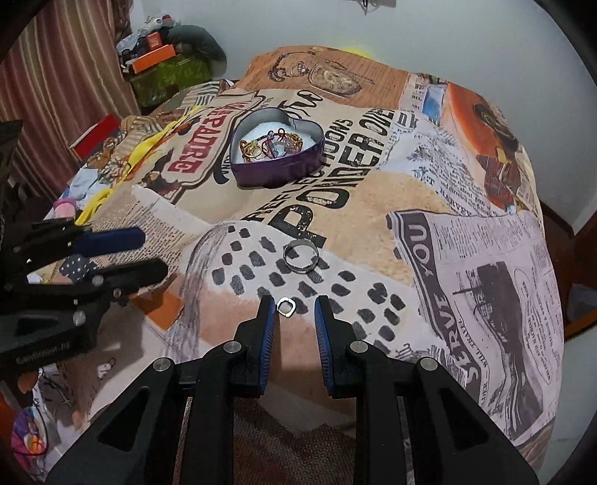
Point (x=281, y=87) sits 390 mm from the camera.
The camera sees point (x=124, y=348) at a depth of 100 mm.
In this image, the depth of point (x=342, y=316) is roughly 122 mm.
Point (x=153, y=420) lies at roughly 40 mm from the camera.
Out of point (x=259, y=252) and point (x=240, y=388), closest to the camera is point (x=240, y=388).
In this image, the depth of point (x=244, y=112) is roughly 313 mm.
